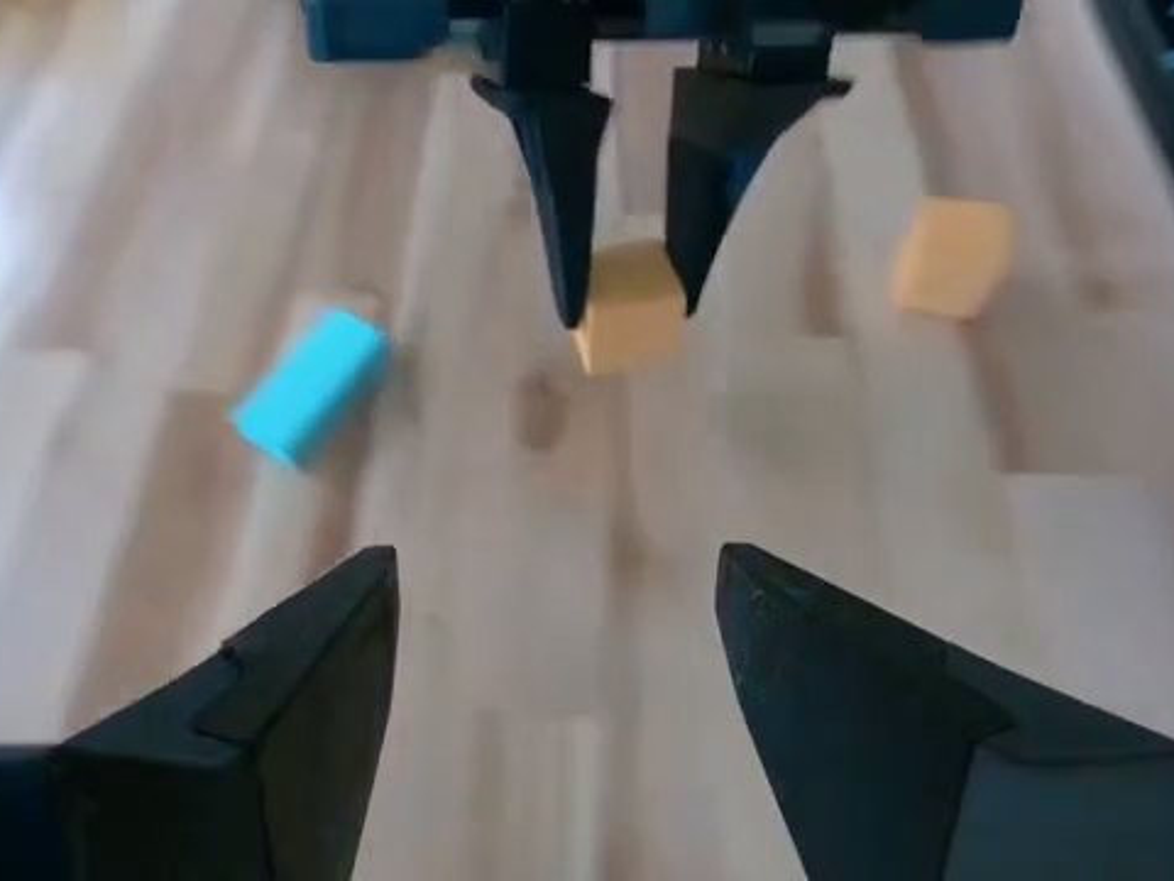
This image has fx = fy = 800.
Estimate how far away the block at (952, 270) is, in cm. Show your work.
Actual span ≈ 4.1 cm
Endpoints: (945, 317), (964, 201)
Apparent span = √((964 − 945)² + (317 − 201)²) = 118 px
Distance from the camera = focal length × actual span ÷ apparent span = 800 × 4.1 ÷ 118 = 27.8 cm
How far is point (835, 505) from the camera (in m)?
0.27
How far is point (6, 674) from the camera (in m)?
0.27
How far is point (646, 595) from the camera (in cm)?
25.9
